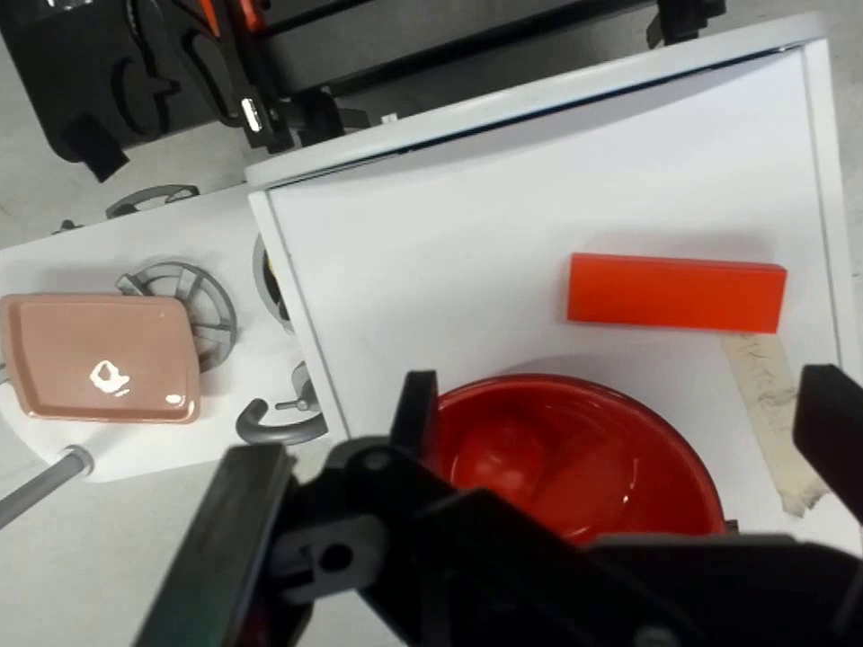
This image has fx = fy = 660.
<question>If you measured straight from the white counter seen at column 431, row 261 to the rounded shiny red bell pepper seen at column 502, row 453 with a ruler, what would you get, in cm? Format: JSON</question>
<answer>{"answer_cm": 9.5}</answer>
